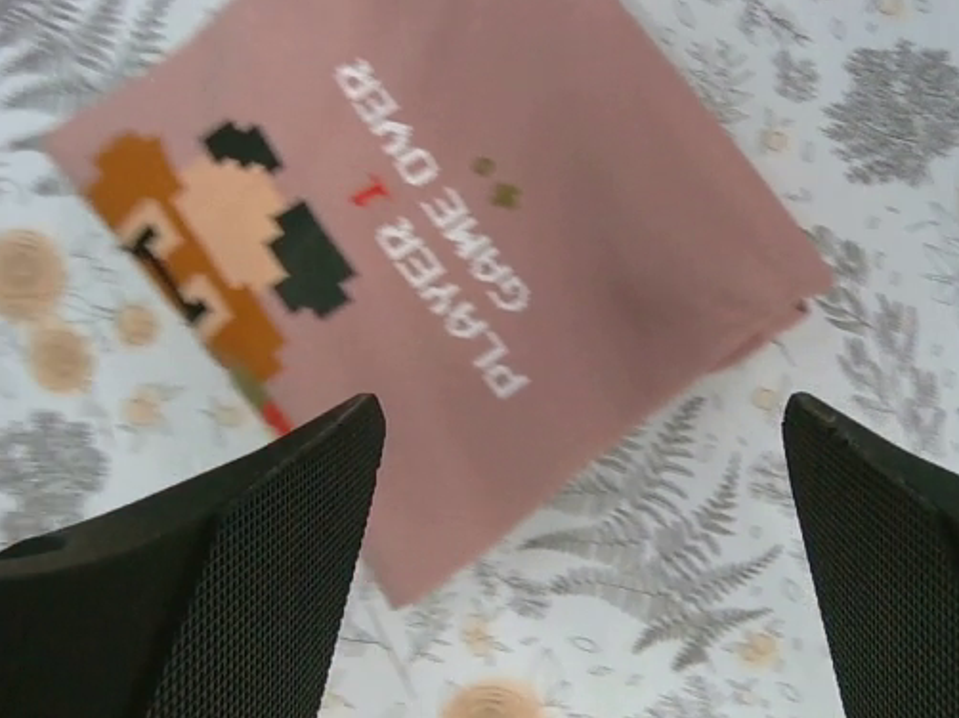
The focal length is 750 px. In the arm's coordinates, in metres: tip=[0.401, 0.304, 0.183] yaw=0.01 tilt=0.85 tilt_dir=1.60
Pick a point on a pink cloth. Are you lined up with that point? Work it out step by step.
Pink cloth: at (421, 180)
Where the gripper would land, going straight down: (595, 349)
Offset right in the picture ≈ -0.069 m
Offset up in the picture ≈ 0.068 m
Picture right, in the arm's axes = (cos(yaw), sin(yaw)) = (cos(0.01), sin(0.01)) = (1.000, 0.010)
Picture up, in the arm's axes = (-sin(yaw), cos(yaw)) = (-0.010, 1.000)
Move = offset right * picture right + offset up * picture up = -0.069 * (1.000, 0.010) + 0.068 * (-0.010, 1.000) = (-0.070, 0.067) m
Goal = tip + move = (0.401, 0.304) + (-0.070, 0.067) = (0.331, 0.371) m
Distance to move = sqrt((-0.070)^2 + 0.067^2) = 0.097 m
Lined up (within 0.02 m)? 0.097 >= 0.02, so no
